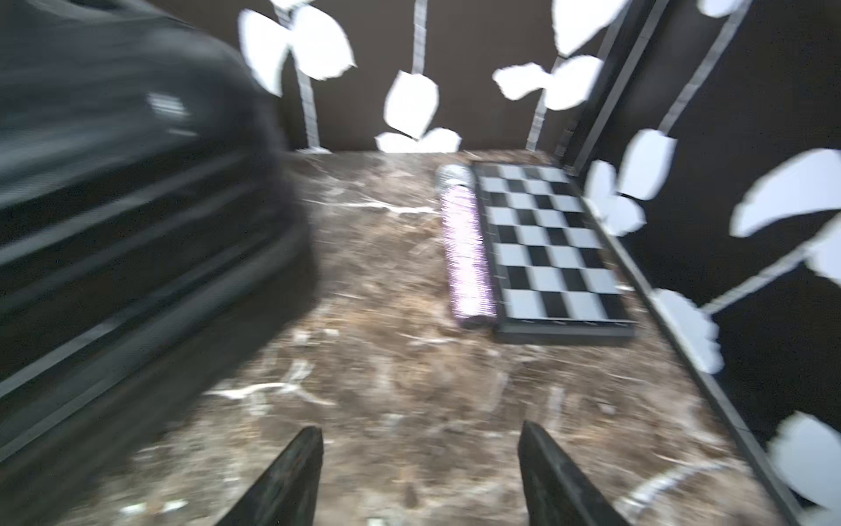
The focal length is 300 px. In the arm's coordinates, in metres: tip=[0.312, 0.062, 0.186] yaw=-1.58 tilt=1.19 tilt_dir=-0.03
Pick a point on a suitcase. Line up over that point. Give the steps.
Suitcase: pixel (114, 204)
Where the gripper would land: (403, 501)
Offset right in the image ≈ -0.155 m
Offset up in the image ≈ 0.095 m
Image right, in the arm's axes = (cos(yaw), sin(yaw)) = (cos(-1.58), sin(-1.58)) = (-0.009, -1.000)
Image up, in the arm's axes = (-sin(yaw), cos(yaw)) = (1.000, -0.009)
Move = offset right * image right + offset up * image up = -0.155 * (-0.009, -1.000) + 0.095 * (1.000, -0.009) = (0.096, 0.154) m
New position = tip + move = (0.312, 0.062) + (0.096, 0.154) = (0.408, 0.216) m
Length of the move = sqrt(0.096^2 + 0.154^2) = 0.181 m
Lined up before the move (within 0.02 m)? 0.181 >= 0.02, so no
